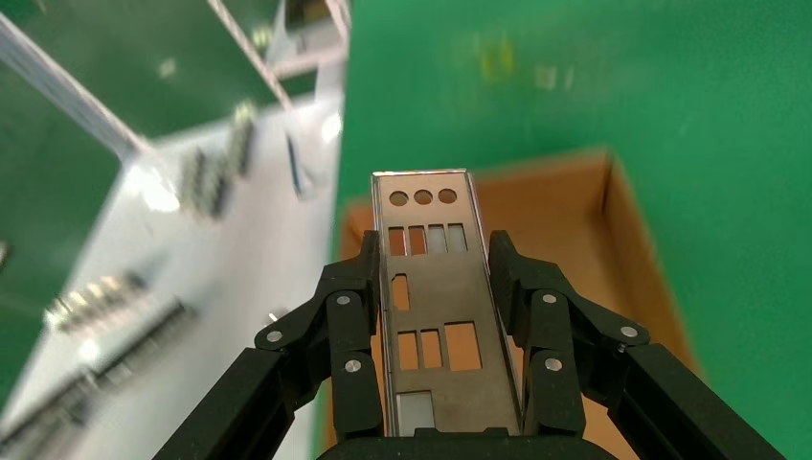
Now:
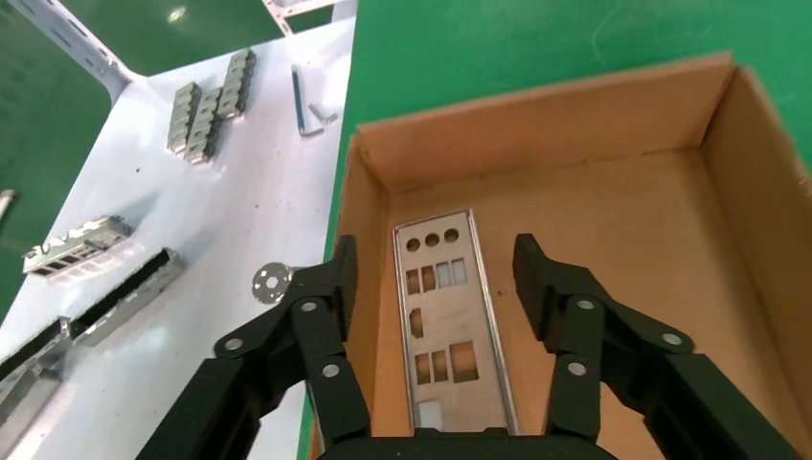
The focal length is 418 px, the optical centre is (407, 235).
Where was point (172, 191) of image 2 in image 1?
[183, 248]
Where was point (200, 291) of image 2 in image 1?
[213, 338]
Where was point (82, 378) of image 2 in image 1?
[107, 424]
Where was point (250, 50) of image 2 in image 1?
[248, 117]
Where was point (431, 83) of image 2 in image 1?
[405, 162]
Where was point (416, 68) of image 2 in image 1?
[392, 149]
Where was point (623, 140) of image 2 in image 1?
[547, 211]
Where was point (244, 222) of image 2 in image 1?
[250, 275]
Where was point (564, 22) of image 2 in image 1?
[506, 111]
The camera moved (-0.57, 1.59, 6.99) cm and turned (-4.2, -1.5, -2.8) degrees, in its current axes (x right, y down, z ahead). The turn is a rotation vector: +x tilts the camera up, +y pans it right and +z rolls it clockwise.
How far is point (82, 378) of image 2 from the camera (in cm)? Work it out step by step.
Match in image 1: (107, 424)
Lens distortion: small
Corrected for the turn = (107, 424) rotated by (4.2, 1.5, 2.8) degrees = (124, 371)
Shift in x = 124 - 82 = 42 px
Pixels from centre = 124 - 407 = -283 px
Depth = (focal length * move right - pixels from centre * move ahead) / shift = (418 * (-0.57) - (-283) * 6.99) / 42 = (-238.26 - (-1978.17)) / 42 = 1739.91 / 42 = 41.4 cm
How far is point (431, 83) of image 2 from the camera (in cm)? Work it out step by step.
Match in image 1: (405, 162)
Lens distortion: small
Corrected for the turn = (405, 162) rotated by (4.2, 1.5, 2.8) degrees = (420, 130)
Shift in y = 130 - 83 = 47 px
Pixels from centre = 130 - 235 = -105 px
Depth = (focal length * move down - pixels from centre * move ahead) / shift = (418 * 1.59 - (-105) * 6.99) / 47 = (664.62 - (-733.95)) / 47 = 1398.57 / 47 = 29.8 cm
